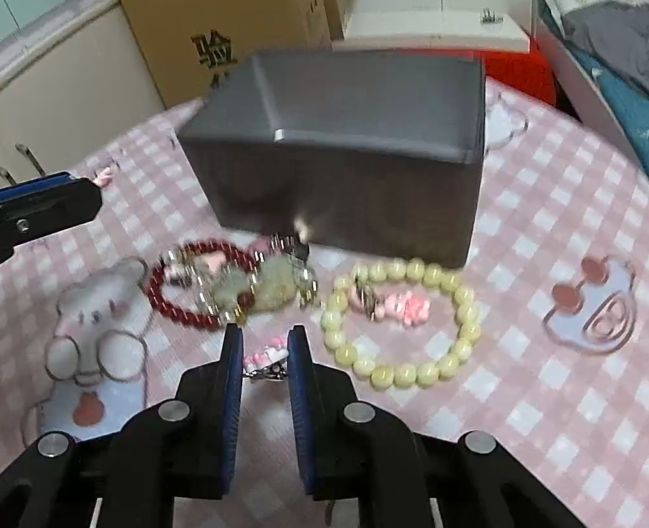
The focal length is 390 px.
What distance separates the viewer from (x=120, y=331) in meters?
0.189

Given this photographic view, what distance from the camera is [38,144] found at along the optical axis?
2.026 feet

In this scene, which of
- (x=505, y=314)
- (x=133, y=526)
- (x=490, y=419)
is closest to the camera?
(x=133, y=526)

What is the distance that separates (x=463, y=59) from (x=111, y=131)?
2.953ft

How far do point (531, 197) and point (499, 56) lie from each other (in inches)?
44.00

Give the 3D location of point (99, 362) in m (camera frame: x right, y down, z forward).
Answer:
(-0.115, 0.054, 0.178)

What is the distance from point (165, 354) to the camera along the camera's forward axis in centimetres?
17.7

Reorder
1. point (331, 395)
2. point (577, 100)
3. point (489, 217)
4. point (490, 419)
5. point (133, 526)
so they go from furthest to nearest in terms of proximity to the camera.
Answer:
point (577, 100), point (489, 217), point (490, 419), point (331, 395), point (133, 526)

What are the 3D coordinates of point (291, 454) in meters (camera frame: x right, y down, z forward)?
(-0.011, 0.075, 0.143)

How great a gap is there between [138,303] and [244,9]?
0.801 m

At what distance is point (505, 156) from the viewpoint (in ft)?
0.737

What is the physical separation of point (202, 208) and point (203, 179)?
4.7cm

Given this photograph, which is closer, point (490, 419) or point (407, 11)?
point (490, 419)

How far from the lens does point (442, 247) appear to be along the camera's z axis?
0.175 metres

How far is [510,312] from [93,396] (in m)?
0.203

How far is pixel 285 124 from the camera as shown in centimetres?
26.3

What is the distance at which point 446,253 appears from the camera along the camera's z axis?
177 millimetres

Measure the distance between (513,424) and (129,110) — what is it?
1.041 m

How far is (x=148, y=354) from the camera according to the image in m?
0.179

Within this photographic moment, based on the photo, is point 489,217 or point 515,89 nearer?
point 489,217

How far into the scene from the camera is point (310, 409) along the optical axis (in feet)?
0.267

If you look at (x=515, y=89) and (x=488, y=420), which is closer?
(x=488, y=420)

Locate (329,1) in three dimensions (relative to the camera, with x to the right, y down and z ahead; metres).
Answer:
(0.046, -0.801, 1.026)
